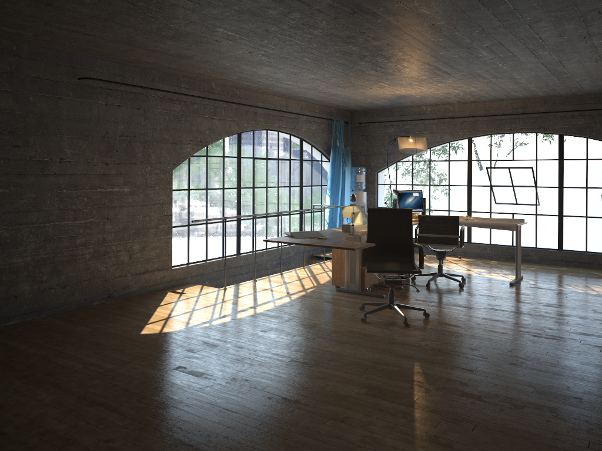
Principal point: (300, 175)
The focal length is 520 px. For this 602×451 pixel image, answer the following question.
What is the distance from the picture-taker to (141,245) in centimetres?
578

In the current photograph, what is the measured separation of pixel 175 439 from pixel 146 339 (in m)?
1.70

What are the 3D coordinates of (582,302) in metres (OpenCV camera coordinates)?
(2.99, 1.35, 5.50)

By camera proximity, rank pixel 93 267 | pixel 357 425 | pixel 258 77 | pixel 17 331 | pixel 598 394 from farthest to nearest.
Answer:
pixel 258 77 > pixel 93 267 > pixel 17 331 > pixel 598 394 > pixel 357 425

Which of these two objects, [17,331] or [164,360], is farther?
[17,331]

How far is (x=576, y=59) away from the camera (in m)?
5.24

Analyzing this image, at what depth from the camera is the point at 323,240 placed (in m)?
4.76

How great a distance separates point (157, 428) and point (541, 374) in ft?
8.19

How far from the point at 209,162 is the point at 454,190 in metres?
16.6

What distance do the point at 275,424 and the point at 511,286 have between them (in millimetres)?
4356

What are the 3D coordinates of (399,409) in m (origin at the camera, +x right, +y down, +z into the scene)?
(0.56, 1.34, 2.97)

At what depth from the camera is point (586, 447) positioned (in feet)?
8.41

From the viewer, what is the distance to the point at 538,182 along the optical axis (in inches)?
774

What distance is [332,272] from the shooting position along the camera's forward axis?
6032 millimetres

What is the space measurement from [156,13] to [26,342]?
2.77 metres

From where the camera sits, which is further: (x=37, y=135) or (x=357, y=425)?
(x=37, y=135)

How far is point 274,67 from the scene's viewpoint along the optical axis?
5.69 m

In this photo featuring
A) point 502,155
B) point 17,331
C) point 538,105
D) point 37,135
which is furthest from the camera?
point 502,155

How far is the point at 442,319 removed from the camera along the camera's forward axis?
483cm

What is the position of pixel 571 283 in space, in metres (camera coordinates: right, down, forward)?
(3.35, 1.35, 6.42)

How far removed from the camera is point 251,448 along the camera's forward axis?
8.34ft

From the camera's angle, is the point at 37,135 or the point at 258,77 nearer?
the point at 37,135

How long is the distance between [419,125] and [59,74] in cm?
592
